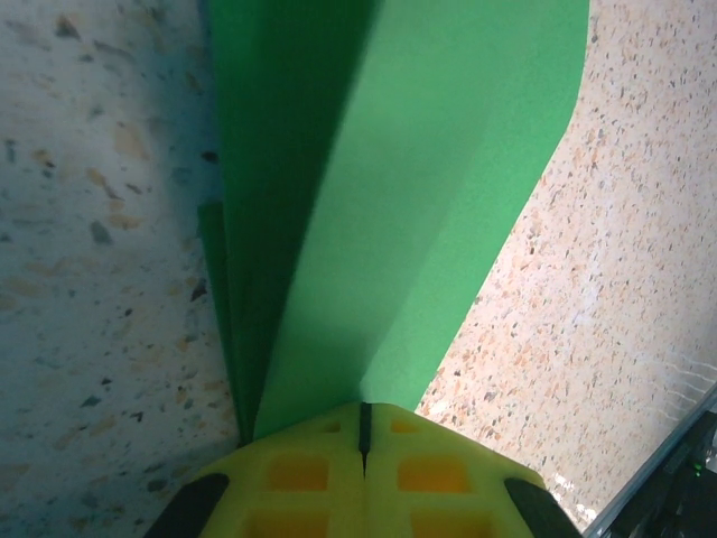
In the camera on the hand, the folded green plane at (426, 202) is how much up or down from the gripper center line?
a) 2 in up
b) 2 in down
a
